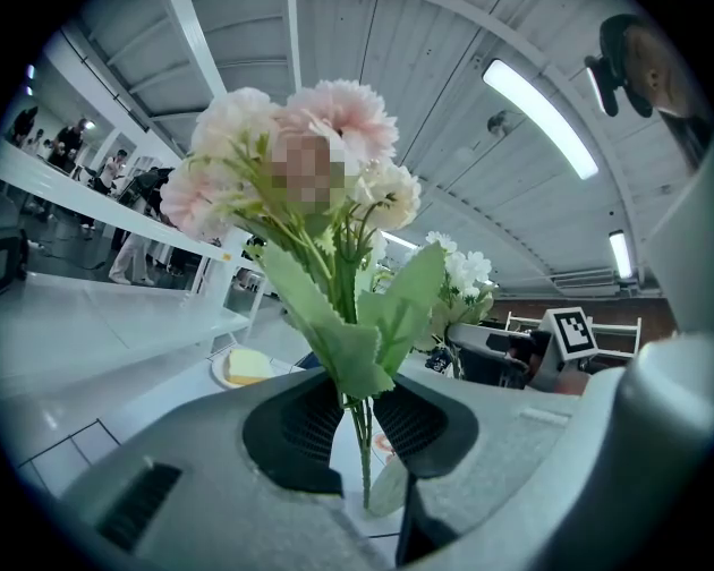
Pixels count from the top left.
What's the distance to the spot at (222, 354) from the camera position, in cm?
About 38.5 cm.

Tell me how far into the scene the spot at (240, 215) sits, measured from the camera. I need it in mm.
About 82 mm.

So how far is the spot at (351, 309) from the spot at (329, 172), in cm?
About 7.5 cm.

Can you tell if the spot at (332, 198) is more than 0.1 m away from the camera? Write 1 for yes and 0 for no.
0

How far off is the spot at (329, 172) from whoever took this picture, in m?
About 0.078 m.

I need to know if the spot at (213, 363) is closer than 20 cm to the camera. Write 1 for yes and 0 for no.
0

